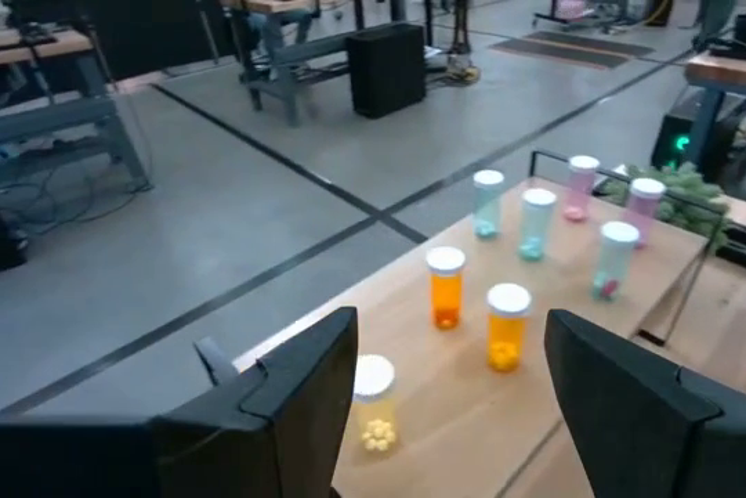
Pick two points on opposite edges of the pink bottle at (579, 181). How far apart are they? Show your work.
Actual size ≈ 6.5 cm
Edge pixels: (571, 221), (585, 157)
Size in the image = √((585 − 571)² + (221 − 157)²) = 66 px
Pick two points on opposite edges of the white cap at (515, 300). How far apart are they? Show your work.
Actual size ≈ 2.6 cm
Edge pixels: (488, 300), (531, 300)
Size in the image = 531 − 488 = 43 px
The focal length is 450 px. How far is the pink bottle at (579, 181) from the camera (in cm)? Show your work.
Distance = focal length × actual size ÷ size in the image = 450 × 6.5 ÷ 66 = 44.3 cm
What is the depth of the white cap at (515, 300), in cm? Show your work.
Distance = focal length × actual size ÷ size in the image = 450 × 2.6 ÷ 43 = 27.2 cm
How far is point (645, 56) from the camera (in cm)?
432.0
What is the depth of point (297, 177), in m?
2.67
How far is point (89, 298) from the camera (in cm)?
187.9
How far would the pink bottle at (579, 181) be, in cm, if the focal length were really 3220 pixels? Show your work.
Distance = focal length × actual size ÷ size in the image = 3220 × 6.5 ÷ 66 = 317.1 cm
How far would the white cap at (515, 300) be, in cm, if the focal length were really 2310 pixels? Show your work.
Distance = focal length × actual size ÷ size in the image = 2310 × 2.6 ÷ 43 = 139.7 cm
